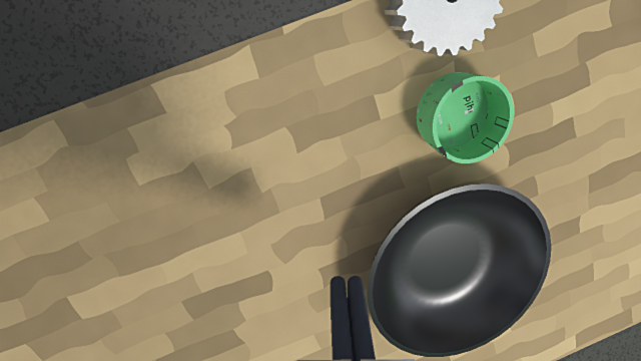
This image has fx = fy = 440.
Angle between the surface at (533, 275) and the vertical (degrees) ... 29 deg
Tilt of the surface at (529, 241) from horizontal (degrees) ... 52 deg
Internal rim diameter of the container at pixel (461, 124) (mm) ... 40 mm
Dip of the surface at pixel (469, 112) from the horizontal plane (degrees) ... 0 deg
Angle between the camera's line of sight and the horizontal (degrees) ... 66 deg
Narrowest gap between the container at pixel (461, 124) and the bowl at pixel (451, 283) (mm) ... 11 mm
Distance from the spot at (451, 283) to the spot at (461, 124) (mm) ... 101 mm
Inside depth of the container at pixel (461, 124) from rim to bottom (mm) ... 19 mm
